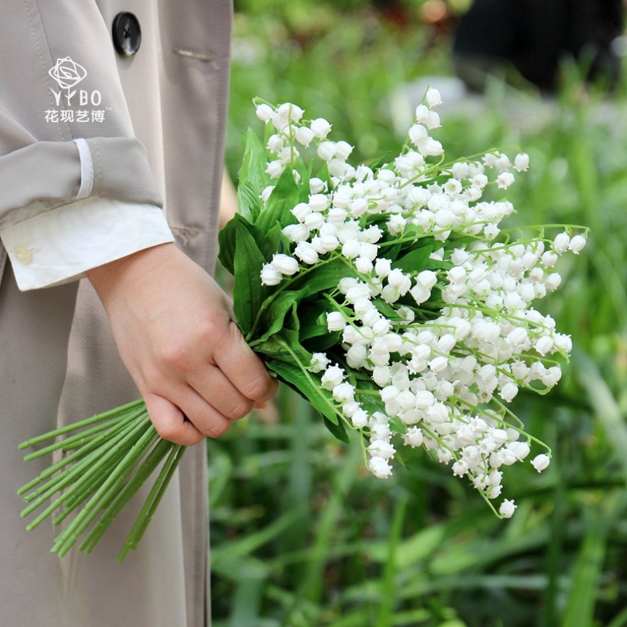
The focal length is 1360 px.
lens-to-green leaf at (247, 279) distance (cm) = 79.9
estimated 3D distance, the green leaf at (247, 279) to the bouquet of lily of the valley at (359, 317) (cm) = 8.0
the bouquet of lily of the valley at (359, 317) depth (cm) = 75.5
